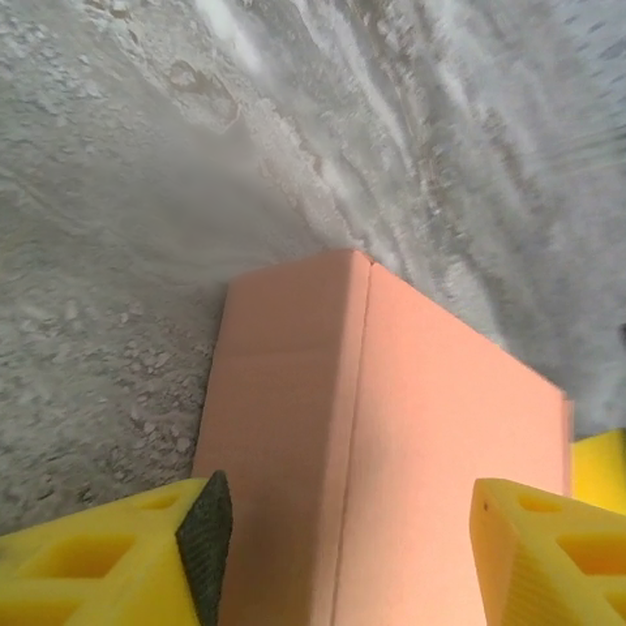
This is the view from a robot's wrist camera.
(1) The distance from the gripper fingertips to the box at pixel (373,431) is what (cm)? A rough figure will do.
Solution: 2 cm
